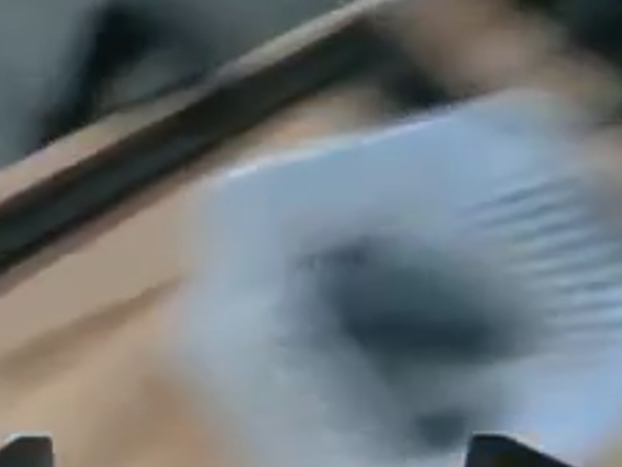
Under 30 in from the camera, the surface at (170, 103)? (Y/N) Y.
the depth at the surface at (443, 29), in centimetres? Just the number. 60.1
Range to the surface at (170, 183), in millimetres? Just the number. 425
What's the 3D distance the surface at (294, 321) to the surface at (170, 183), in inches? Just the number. 3.8
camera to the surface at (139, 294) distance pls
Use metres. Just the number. 0.377
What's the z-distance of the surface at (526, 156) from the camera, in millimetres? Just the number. 433
